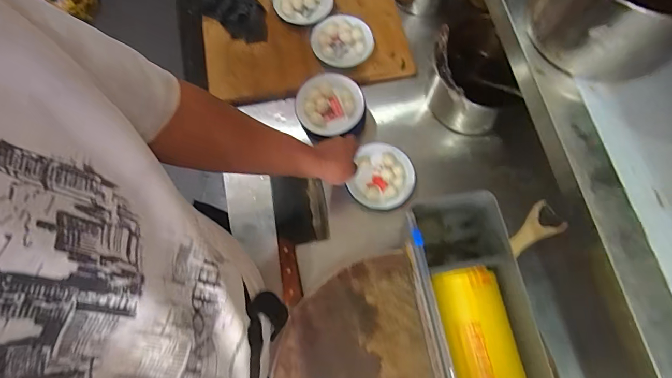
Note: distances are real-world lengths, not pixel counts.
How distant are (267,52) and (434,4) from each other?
1.288 feet

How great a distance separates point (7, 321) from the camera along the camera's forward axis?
183 mm

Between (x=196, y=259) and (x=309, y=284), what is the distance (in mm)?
469

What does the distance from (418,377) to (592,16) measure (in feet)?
1.770

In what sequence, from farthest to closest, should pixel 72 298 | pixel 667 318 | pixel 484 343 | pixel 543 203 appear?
pixel 543 203 → pixel 484 343 → pixel 667 318 → pixel 72 298

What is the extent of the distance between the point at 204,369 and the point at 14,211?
18.6 cm

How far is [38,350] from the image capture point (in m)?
0.198

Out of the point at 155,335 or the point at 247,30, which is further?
the point at 247,30

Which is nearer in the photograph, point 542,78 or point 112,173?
point 112,173

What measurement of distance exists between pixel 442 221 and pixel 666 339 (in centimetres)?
31.2

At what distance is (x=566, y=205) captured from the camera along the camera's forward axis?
2.447 ft

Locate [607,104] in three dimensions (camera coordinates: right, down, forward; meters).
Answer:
(0.337, -0.105, 0.461)

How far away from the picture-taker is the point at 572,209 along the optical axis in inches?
29.12

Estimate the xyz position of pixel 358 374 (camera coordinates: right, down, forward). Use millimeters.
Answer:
(33, 276, 551)

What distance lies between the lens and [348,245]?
0.752 metres

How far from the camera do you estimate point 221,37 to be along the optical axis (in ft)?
2.708

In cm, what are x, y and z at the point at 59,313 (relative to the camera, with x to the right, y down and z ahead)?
(-15.4, 6.9, 20.7)

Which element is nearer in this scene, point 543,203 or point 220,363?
point 220,363

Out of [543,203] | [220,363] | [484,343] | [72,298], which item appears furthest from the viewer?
[543,203]

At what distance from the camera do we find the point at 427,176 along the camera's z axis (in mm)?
930

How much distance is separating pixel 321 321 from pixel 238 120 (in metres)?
0.327

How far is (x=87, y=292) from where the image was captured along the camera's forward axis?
0.217 metres

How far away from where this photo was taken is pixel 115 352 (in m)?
0.241
